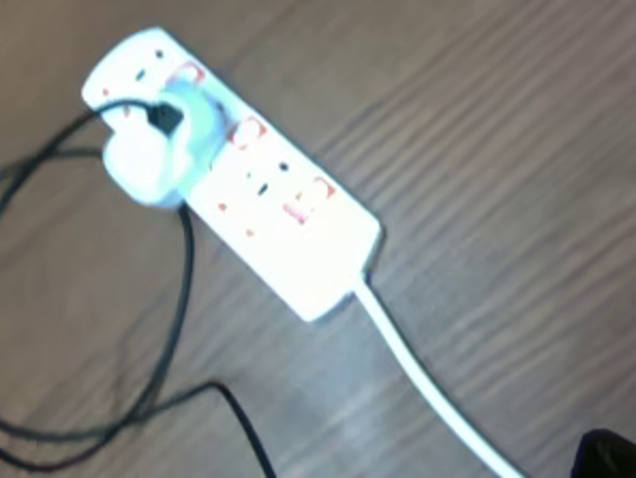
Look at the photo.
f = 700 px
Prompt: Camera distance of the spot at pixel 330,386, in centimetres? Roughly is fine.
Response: It's roughly 39 cm from the lens.

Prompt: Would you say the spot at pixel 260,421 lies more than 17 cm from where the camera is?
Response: Yes.

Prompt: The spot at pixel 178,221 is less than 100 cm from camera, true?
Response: Yes.

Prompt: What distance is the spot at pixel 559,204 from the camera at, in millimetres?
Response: 380 mm from the camera.

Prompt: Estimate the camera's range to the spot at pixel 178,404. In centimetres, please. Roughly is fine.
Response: I'd say 40 cm.

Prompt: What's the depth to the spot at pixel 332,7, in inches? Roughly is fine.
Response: It's roughly 16 in from the lens.

